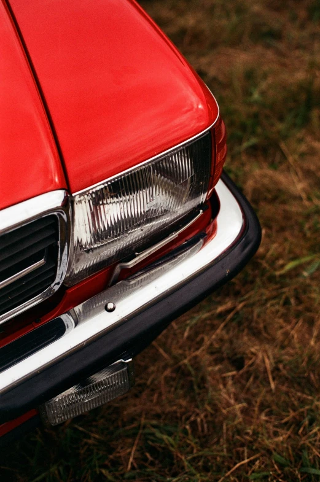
(1) For this image, determine the depth of the headlight lens @ 137,207. Report lengths in cm. Leave out the unit.
Solution: 103.0
